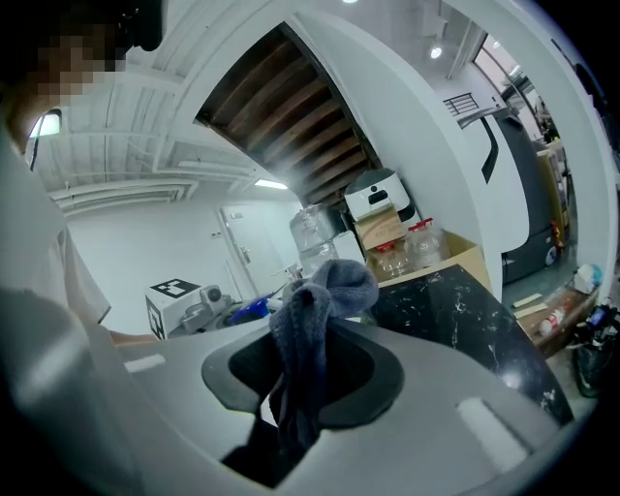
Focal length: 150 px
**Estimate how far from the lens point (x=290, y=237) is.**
3.9 m

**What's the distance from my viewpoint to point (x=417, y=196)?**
1.0 m

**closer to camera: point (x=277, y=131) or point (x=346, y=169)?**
point (x=277, y=131)

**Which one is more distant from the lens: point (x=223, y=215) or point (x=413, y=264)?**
point (x=223, y=215)

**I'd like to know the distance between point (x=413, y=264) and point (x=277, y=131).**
1.9 m

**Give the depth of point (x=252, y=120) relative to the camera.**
1.3 m

